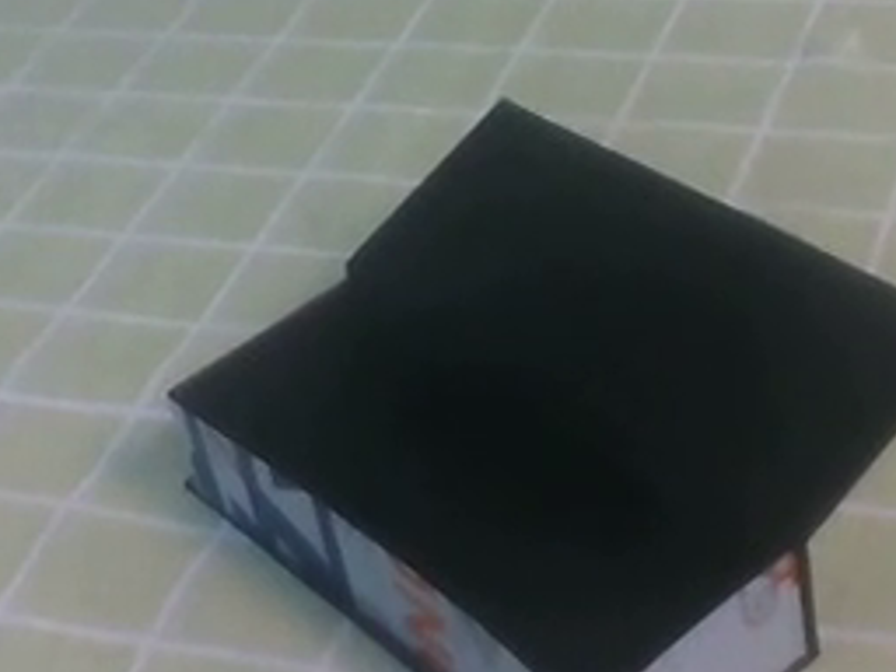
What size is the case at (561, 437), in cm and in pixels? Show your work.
Actual size ≈ 13.8 cm
Edges: (390, 649), (743, 214)
Apparent size = √((743 - 390)² + (649 - 214)²) = 560 px
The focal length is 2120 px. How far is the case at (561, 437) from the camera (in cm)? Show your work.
Depth = focal length × actual size / apparent size = 2120 × 13.8 / 560 = 52.2 cm
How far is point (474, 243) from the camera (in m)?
0.560
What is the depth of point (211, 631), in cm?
52.6
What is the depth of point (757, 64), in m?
0.694
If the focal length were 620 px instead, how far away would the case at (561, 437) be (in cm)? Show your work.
Depth = focal length × actual size / apparent size = 620 × 13.8 / 560 = 15.3 cm
